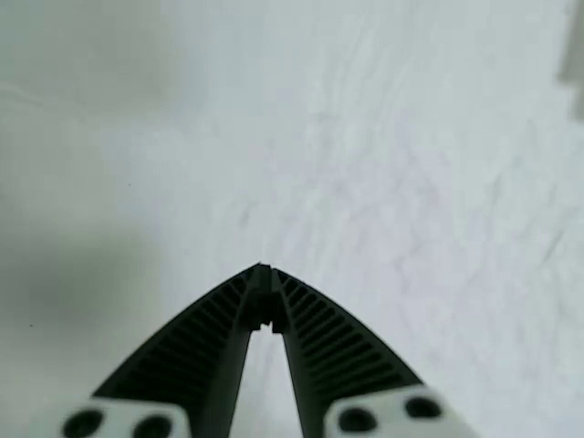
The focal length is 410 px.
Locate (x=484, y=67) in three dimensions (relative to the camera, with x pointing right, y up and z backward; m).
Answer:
(0.075, 0.059, -0.161)

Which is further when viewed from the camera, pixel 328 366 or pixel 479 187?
pixel 479 187

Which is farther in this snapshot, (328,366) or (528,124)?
(528,124)

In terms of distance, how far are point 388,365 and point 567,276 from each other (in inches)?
5.99

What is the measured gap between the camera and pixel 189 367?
0.09 m

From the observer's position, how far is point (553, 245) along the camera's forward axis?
7.42 inches

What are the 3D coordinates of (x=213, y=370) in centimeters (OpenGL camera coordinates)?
(-1.7, -3.2, -8.7)

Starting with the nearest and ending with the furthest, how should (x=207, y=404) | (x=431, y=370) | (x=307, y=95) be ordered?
(x=207, y=404) < (x=307, y=95) < (x=431, y=370)

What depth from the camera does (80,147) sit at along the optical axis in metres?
0.18

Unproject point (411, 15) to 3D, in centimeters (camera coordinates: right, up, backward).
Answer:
(4.5, 7.6, -15.5)

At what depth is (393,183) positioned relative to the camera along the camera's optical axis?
17.9cm

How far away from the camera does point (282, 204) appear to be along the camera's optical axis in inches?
7.25

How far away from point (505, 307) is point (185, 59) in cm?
18.4

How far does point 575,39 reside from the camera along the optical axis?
157 millimetres

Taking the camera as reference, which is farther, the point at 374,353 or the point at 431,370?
the point at 431,370

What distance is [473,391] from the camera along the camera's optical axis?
22.1cm

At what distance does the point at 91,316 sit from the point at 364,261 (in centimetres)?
13.9

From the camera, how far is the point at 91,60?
0.536ft

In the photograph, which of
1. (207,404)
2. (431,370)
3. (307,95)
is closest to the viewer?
(207,404)

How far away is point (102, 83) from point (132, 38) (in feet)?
0.07

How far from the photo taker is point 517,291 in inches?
7.80

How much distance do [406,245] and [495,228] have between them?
0.130ft

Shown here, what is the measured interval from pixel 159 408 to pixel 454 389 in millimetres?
194
